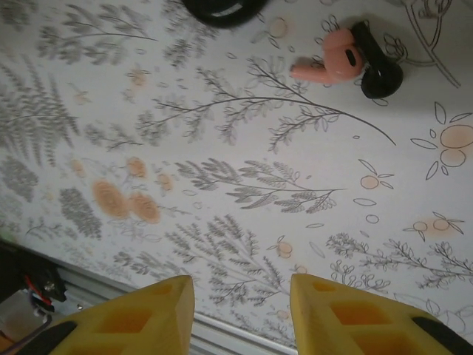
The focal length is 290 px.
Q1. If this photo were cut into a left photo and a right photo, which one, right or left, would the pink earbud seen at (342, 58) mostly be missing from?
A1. left

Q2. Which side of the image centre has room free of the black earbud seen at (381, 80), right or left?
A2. left

